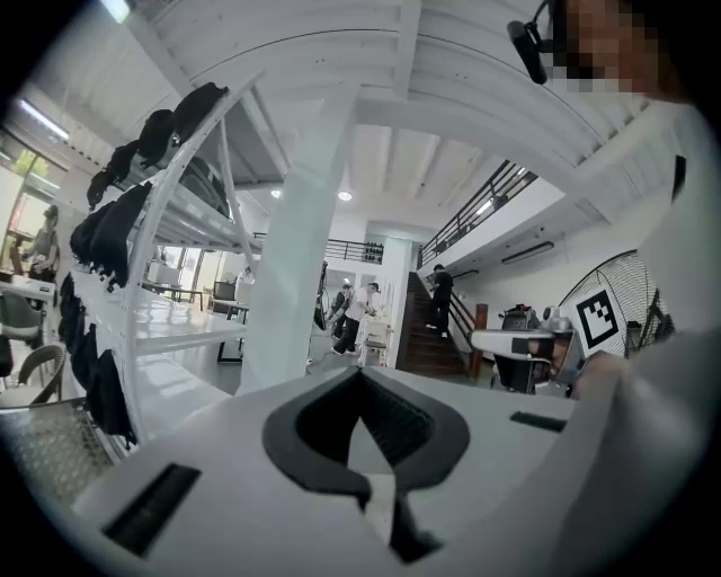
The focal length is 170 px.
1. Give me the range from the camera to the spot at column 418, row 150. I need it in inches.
Estimated at 172.0 in.
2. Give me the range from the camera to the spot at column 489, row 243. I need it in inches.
Estimated at 99.1 in.
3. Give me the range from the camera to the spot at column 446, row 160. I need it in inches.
Estimated at 173.6 in.
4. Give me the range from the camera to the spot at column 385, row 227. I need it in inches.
Estimated at 264.3 in.
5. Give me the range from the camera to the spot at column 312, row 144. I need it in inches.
Estimated at 28.9 in.
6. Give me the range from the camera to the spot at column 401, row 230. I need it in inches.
Estimated at 263.2 in.
